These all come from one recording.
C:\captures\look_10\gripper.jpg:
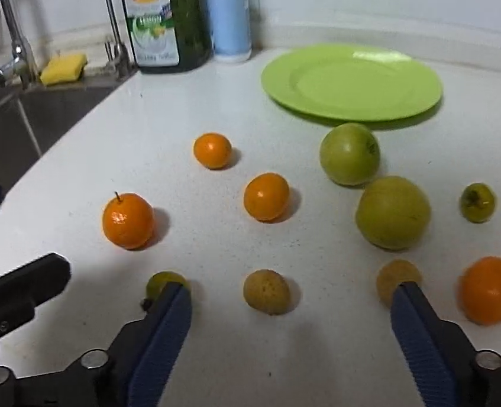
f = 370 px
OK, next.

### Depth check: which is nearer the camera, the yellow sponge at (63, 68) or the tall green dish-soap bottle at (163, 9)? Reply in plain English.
The tall green dish-soap bottle, it seems.

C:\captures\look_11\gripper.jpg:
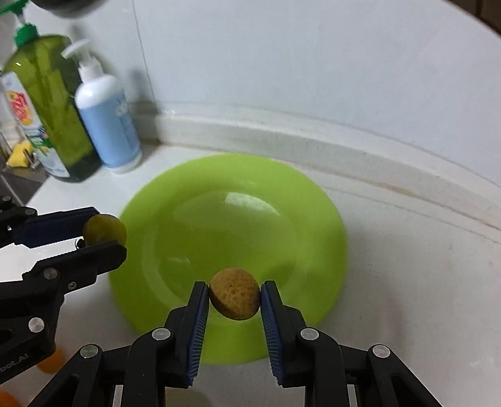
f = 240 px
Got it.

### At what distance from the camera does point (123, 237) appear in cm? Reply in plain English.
Looks like 13.3 centimeters.

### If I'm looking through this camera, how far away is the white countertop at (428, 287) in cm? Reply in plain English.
Roughly 19.4 centimeters.

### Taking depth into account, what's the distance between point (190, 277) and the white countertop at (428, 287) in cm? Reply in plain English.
Approximately 24.3 centimeters.

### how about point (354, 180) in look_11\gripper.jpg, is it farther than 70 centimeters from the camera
No.

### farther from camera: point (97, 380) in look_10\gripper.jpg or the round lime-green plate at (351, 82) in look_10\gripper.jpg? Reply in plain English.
The round lime-green plate at (351, 82) in look_10\gripper.jpg is the more distant one.

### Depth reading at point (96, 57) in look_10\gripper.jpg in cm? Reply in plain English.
The camera is 64.6 centimeters from point (96, 57) in look_10\gripper.jpg.

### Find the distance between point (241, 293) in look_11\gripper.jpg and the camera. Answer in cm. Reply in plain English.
Somewhere near 11.1 centimeters.

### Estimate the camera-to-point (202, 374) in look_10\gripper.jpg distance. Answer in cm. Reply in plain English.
19.3 centimeters, roughly.

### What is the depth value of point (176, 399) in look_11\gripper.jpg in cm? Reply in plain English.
I'd estimate 13.5 centimeters.

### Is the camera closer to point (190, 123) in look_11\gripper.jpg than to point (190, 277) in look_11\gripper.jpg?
No.

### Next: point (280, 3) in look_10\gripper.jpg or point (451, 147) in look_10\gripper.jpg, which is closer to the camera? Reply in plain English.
Point (451, 147) in look_10\gripper.jpg is nearer.

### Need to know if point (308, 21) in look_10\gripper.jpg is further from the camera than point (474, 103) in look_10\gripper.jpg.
Yes.

